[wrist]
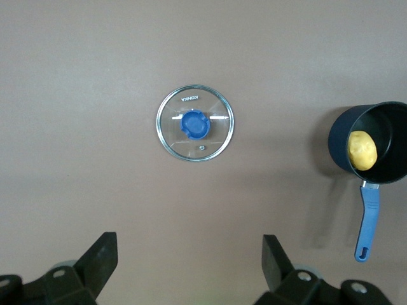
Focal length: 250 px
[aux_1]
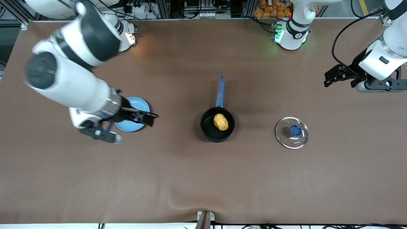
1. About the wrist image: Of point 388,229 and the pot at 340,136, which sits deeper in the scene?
Point 388,229
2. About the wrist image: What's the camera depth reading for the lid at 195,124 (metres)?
About 0.506 metres
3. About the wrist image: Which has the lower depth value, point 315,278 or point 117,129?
Point 315,278
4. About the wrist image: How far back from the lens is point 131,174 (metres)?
About 0.577 metres
